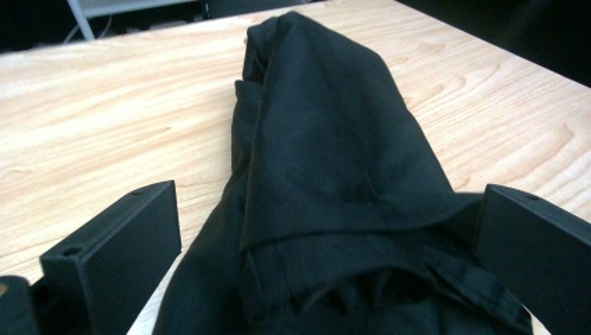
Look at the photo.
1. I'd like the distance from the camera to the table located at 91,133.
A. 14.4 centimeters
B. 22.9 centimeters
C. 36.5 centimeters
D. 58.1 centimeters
B
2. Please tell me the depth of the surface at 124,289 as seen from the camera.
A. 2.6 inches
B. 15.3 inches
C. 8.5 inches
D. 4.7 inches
A
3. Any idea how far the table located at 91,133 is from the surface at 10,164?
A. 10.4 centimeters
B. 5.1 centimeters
B
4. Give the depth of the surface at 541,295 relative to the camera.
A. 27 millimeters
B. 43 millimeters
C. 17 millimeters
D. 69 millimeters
D
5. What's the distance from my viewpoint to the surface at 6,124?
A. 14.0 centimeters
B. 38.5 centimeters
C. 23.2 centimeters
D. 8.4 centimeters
C
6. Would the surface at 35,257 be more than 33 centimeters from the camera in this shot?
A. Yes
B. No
B
